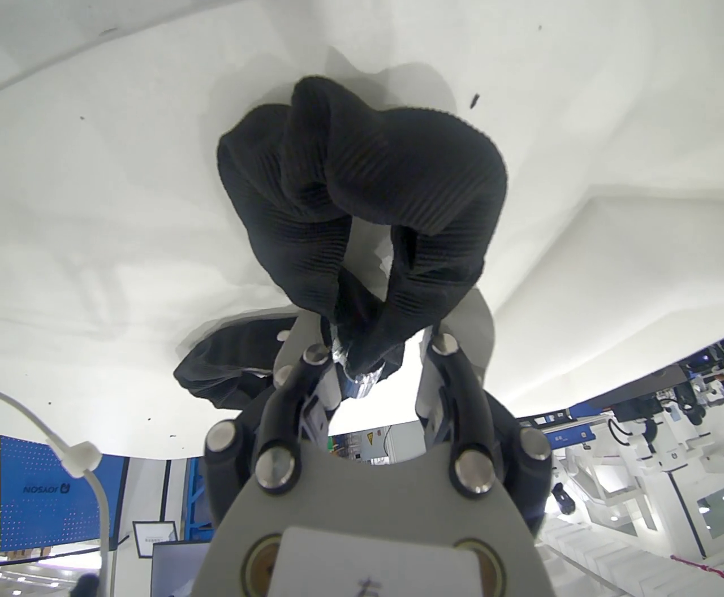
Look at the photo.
the point at 156,148 distance to camera (cm)	6.8
larger camera distance the point at 472,321 or the point at 107,128	point at 472,321
d(the black sock near 363,191, the point at 472,321) (cm)	7.4
farther-by the point at 307,264 vs the black sock near 363,191 (cm)	2.4
the point at 360,68 observed depth (cm)	6.2
farther target (the point at 414,269, the point at 129,466)	point at 129,466
